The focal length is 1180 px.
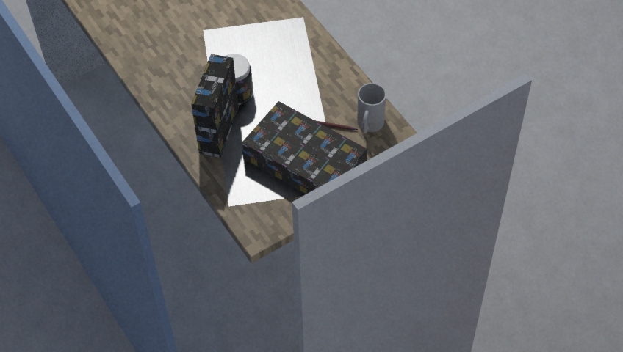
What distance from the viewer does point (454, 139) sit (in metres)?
2.30

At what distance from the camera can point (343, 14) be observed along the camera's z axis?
4101mm

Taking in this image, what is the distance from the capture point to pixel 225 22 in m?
3.09

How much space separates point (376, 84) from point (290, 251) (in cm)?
88.7

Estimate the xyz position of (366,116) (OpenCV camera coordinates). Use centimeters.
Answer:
(13.2, -14.2, 279.8)

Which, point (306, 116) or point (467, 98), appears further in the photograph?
point (467, 98)

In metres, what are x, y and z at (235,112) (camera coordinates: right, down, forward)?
(-0.188, -0.157, 2.904)

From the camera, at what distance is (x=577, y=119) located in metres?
3.83

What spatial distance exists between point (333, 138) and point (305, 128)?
0.232 ft

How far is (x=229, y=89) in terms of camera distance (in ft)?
9.17

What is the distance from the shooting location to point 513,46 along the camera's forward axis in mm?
4008

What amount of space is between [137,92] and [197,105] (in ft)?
1.08

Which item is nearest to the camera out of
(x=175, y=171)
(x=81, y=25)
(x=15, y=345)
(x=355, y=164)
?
(x=355, y=164)

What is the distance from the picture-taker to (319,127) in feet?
9.21

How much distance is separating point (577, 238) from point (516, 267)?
0.722 feet

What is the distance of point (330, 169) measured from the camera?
2.74 m

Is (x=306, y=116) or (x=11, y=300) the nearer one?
(x=306, y=116)
